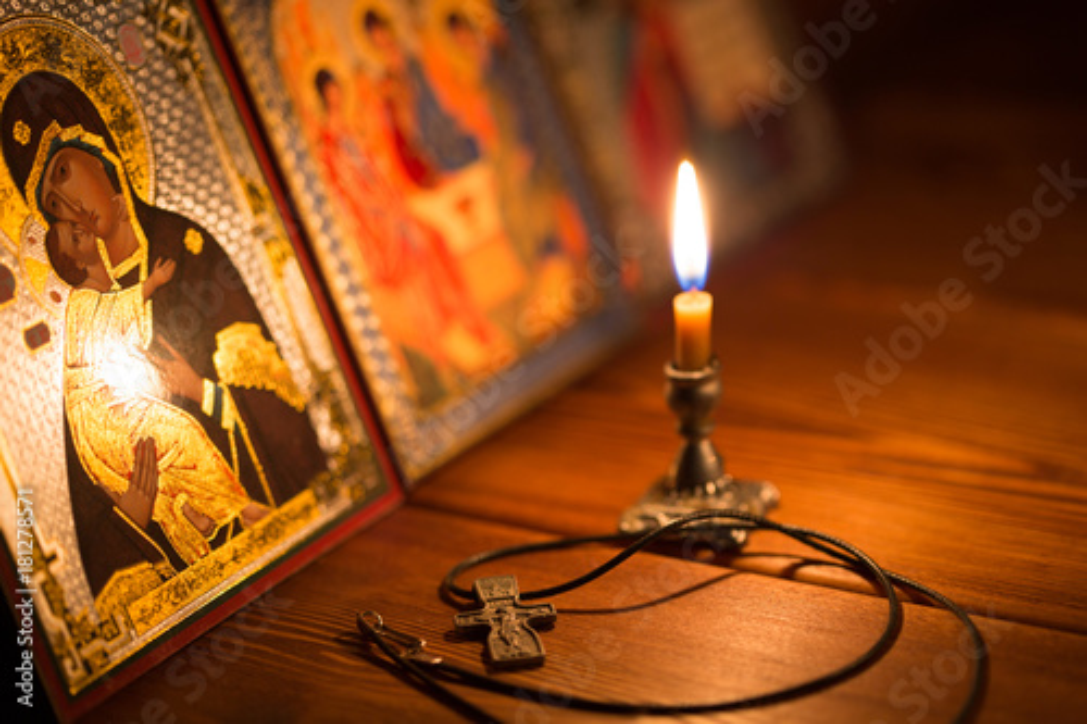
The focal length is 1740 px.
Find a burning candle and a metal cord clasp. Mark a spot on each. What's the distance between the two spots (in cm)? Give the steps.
Burning candle: at (690, 275), depth ≈ 34.2 cm
Metal cord clasp: at (394, 640), depth ≈ 31.5 cm
Difference in the image plane ≈ 8.8 cm
Depth difference = 34.2 - 31.5 = 2.7 cm
Total distance = sqrt(difference in the image plane^2 + depth difference^2) = sqrt(8.8^2 + 2.7^2) = 9.2 cm
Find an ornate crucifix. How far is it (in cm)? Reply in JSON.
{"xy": [507, 622], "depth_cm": 31.3}
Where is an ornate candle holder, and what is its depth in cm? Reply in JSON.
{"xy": [696, 466], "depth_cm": 34.9}
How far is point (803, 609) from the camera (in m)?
0.314
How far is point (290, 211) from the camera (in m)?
0.363
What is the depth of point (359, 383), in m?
0.367
